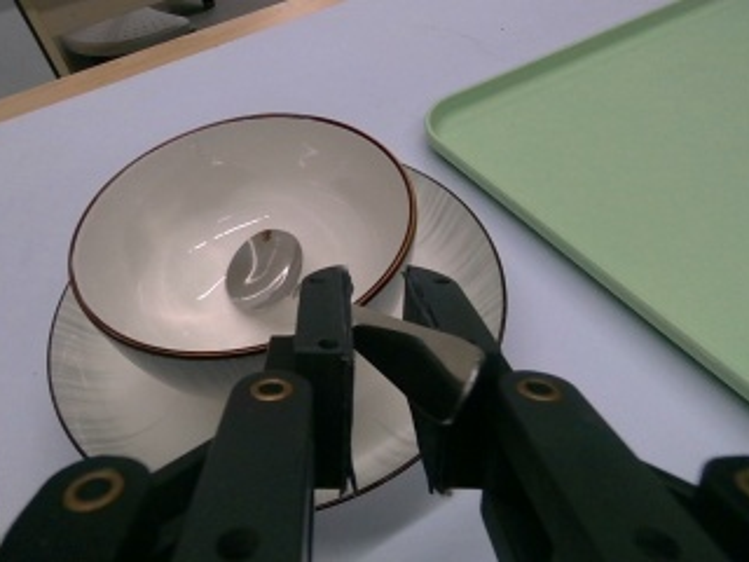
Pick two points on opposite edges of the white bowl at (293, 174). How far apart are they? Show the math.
True size ≈ 11.3 cm
Edges: (83, 307), (395, 161)
Apparent size = √((395 − 83)² + (307 − 161)²) = 344 px
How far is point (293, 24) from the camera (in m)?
0.43
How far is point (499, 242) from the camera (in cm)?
24.3
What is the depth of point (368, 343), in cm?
9.3
